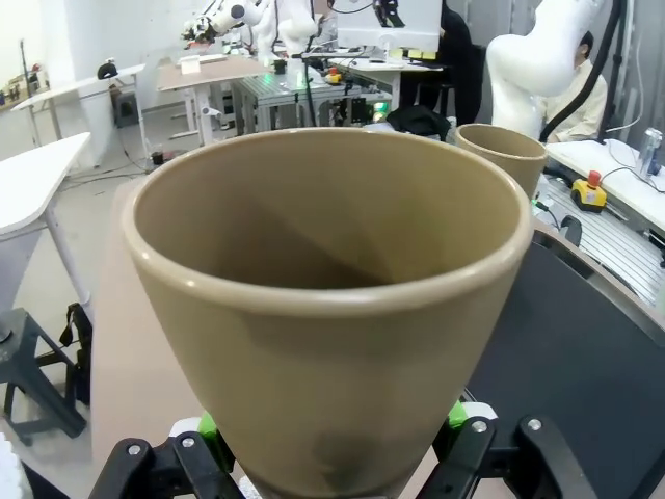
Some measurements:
Looking at this photo, what's the depth of point [235, 243]?
[A] 5.4 cm [B] 10.8 cm
B
closer one? point [213, 61] / point [334, 137]
[A] point [213, 61] [B] point [334, 137]
B
From the camera's point of view, how much farther is point [31, 124] than point [95, 246]?
[A] 38.3 cm [B] 14.5 cm [C] 23.6 cm [D] 62.2 cm
A
Depth reading at point [599, 225]?
[A] 109.2 cm [B] 76.7 cm
B
depth from camera for point [338, 202]
[A] 18.1 cm [B] 11.4 cm [C] 7.2 cm [D] 28.7 cm
B
Checking: how far is point [95, 246] from point [334, 137]?
[A] 785.4 cm [B] 432.0 cm [C] 1427.8 cm [D] 237.7 cm
D
Please give distance of point [338, 202] from point [31, 124].
[A] 617.1 cm [B] 122.6 cm [C] 210.2 cm [D] 360.1 cm
D
